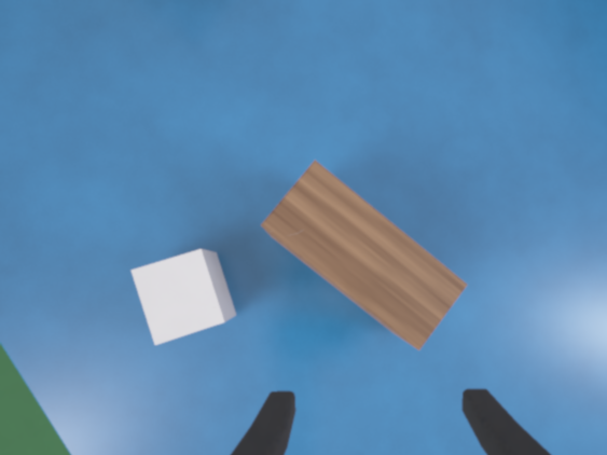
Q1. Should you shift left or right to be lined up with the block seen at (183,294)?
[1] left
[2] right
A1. [1]

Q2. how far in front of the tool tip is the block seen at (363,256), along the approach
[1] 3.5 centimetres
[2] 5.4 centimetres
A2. [2]

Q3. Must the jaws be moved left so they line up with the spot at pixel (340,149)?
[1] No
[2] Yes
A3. [2]

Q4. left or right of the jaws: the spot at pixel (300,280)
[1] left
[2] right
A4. [1]

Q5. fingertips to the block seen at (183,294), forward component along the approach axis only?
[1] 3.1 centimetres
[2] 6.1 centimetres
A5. [2]

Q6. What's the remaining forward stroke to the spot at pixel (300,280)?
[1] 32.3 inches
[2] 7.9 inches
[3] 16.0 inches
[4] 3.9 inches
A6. [4]

